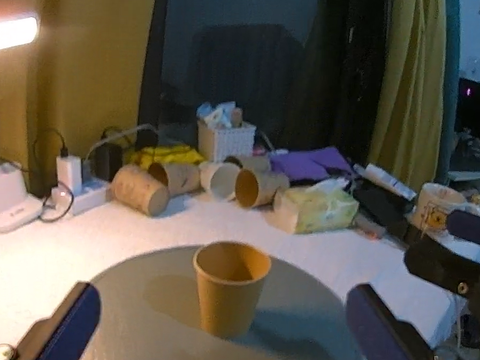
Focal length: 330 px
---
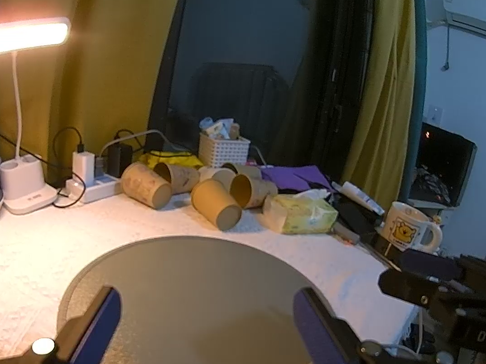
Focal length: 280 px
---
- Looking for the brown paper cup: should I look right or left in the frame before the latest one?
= left
